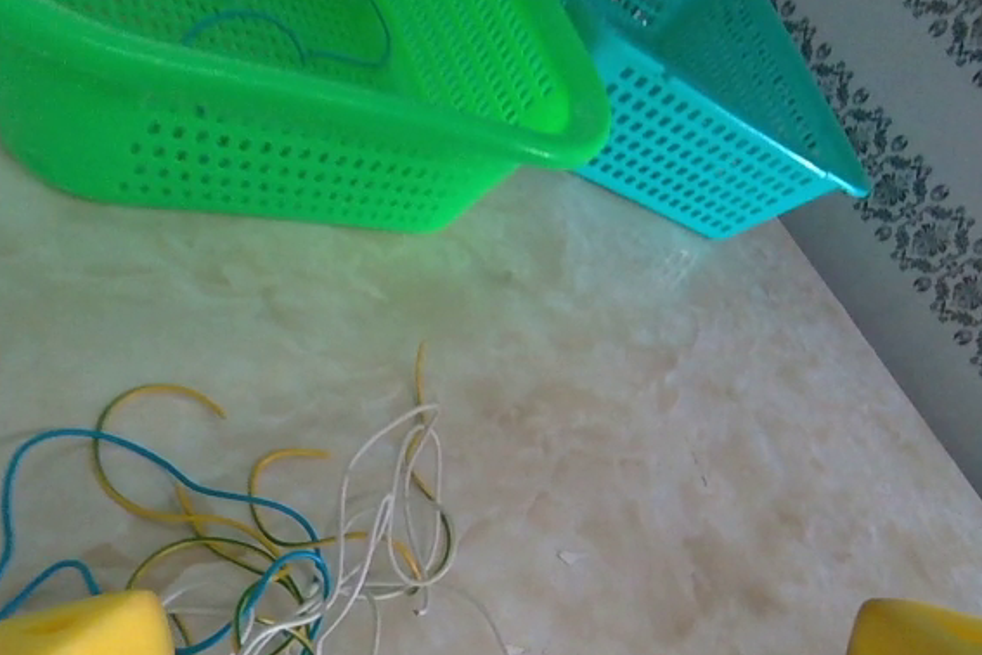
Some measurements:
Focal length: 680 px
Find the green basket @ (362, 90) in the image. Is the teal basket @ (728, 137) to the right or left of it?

Right.

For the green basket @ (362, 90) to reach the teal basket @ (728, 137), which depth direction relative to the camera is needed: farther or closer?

Farther.

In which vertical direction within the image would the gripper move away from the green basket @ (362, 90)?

Down.

